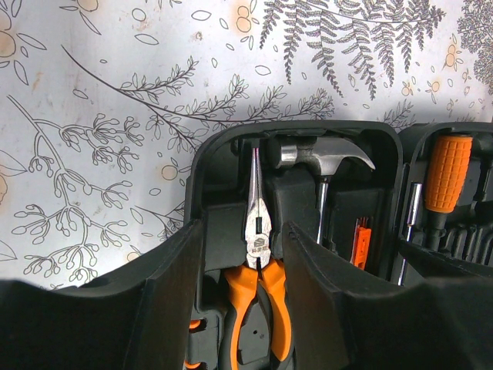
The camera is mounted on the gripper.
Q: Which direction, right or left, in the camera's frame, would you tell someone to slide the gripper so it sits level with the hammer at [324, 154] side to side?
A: right
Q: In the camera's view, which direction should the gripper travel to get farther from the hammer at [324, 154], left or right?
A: left
